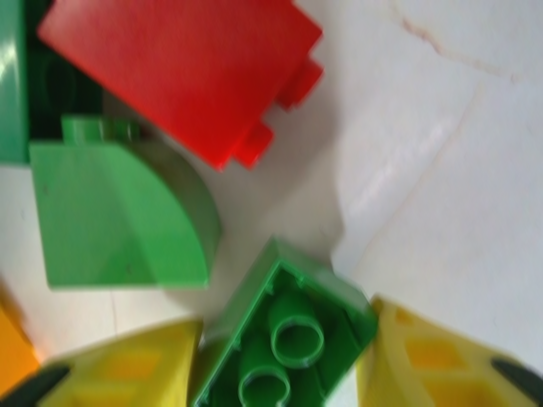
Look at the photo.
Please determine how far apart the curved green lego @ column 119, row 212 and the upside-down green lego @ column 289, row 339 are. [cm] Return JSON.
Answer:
{"estimate_cm": 5.6}
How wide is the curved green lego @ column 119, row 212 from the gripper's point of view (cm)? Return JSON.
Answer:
{"estimate_cm": 4.0}
